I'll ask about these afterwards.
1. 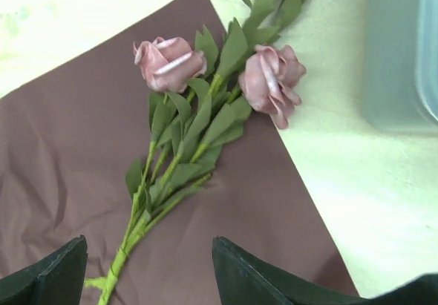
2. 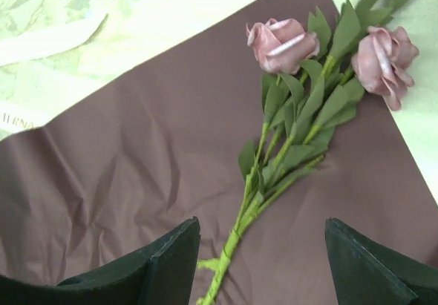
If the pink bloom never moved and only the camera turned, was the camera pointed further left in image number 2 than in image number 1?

yes

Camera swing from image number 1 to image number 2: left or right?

left

